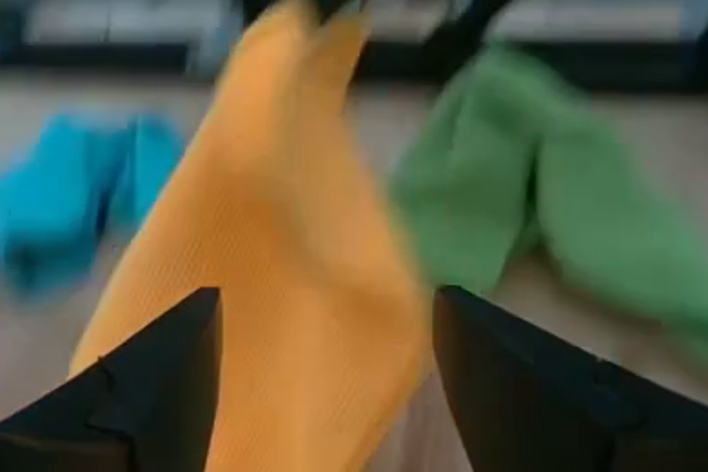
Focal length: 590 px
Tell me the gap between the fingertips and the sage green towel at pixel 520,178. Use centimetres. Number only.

26.8

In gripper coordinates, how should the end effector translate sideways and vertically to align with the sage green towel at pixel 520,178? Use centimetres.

right 13.0, down 4.1

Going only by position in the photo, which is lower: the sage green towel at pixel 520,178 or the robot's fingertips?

the robot's fingertips

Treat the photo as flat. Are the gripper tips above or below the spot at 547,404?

above

